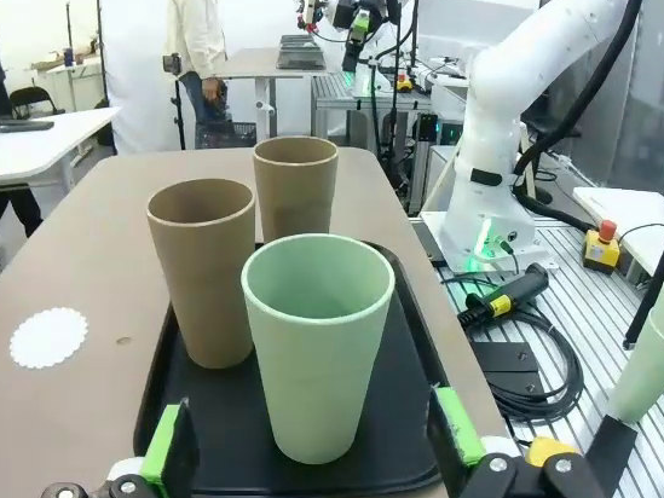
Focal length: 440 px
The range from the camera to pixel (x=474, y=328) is 25.7 in.
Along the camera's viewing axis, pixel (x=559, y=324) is 26.7 in out.
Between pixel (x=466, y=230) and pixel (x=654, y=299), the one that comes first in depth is pixel (x=654, y=299).
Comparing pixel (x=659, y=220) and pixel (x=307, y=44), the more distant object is pixel (x=307, y=44).
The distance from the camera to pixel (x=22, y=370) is 14.0 in.
